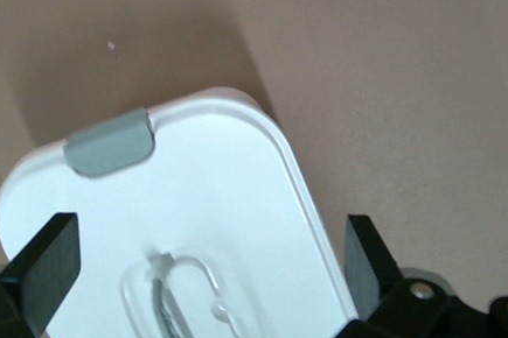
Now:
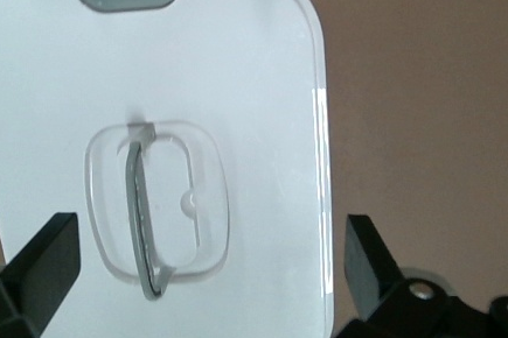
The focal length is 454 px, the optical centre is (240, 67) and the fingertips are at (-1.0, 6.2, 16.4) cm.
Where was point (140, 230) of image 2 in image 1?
out of view
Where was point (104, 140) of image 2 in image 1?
[132, 276]
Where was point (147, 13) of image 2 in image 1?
[135, 168]
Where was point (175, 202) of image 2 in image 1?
[207, 311]
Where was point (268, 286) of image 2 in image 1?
out of view
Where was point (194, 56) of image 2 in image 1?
[184, 191]
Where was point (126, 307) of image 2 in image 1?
out of view
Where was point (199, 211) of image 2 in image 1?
[230, 313]
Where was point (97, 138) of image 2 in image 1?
[126, 276]
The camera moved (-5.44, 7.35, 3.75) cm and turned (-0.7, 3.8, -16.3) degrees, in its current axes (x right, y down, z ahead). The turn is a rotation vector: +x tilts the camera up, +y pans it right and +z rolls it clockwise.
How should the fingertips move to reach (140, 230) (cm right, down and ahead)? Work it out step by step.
Same point in image 1: out of view, so can't triangulate
Estimated depth ~ 29.8 cm
Right of the camera = (x - centre x) * depth / focal length = (140 - 240) * 29.8 / 454 = -6.6 cm
Down from the camera = (y - centre y) * depth / focal length = (230 - 67) * 29.8 / 454 = 10.7 cm
Offset = (right, down, depth) - fingertips = (-6.6, 10.7, 29.8) - (-1.0, 6.2, 16.4) = (-5.6, 4.5, 13.4) cm
Would the fingertips close on that exact spot? no
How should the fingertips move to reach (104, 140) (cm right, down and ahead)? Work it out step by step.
Same point in image 1: (132, 276)
Lens distortion: small
Corrected for the turn = (132, 276) rotated by (0.7, -3.8, 16.3) degrees = (46, 230)
Parallax in y = 230 - 140 = 90 px
Pixels from centre = 230 - 67 = 163 px
Depth = (focal length * move down - pixels from centre * move ahead) / parallax = (454 * 7.35 - 163 * 3.75) / 90 = (3336.9 - 611.25) / 90 = 2725.65 / 90 = 30.3 cm
Right of the camera = (x - centre x) * depth / focal length = (104 - 240) * 30.3 / 454 = -9.1 cm
Down from the camera = (y - centre y) * depth / focal length = (140 - 67) * 30.3 / 454 = 4.9 cm
Offset = (right, down, depth) - fingertips = (-9.1, 4.9, 30.3) - (-1.0, 6.2, 16.4) = (-8.1, -1.3, 13.9) cm
Would the fingertips close on that exact spot? no
